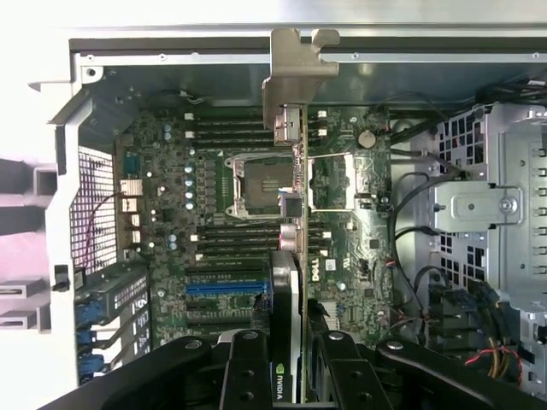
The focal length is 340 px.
Is the spot at pixel <427, 311> more distant from the camera than 77 centimeters?
=> no
Is the spot at pixel <444, 158> more distant from the camera than 23 centimeters?
=> yes
Is the spot at pixel <506, 248> more distant from the camera than 50 centimeters?
=> no
Is the spot at pixel <367, 289> more distant from the camera than 22 centimeters?
=> yes
Is the spot at pixel <110, 181> more distant from the camera than 20 centimeters?
=> yes
Is the spot at pixel <391, 190> more distant from the camera than 90 centimeters?
=> no
